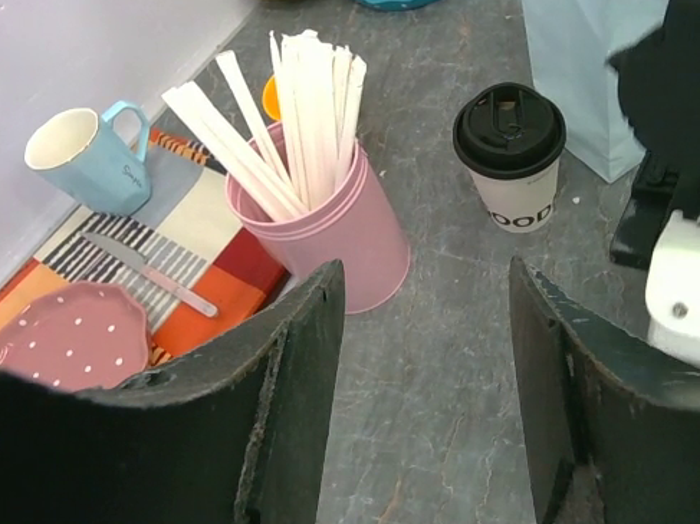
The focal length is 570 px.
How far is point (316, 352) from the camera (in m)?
0.11
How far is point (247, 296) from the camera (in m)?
0.54
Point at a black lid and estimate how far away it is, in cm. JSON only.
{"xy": [508, 131], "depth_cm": 43.8}
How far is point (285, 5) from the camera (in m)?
0.83
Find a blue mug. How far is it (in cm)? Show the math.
Pixel: (76, 152)
Opposite edges: (87, 109), (87, 207)
Apparent size = 207 − 109 = 98 px
Real size ≈ 10.5 cm
Depth = focal length × real size / apparent size = 570 × 10.5 / 98 = 61.1 cm
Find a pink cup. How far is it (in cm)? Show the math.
Pixel: (355, 228)
Opposite edges: (271, 255), (387, 201)
Apparent size = √((387 − 271)² + (255 − 201)²) = 128 px
Real size ≈ 10.1 cm
Depth = focal length × real size / apparent size = 570 × 10.1 / 128 = 45.0 cm
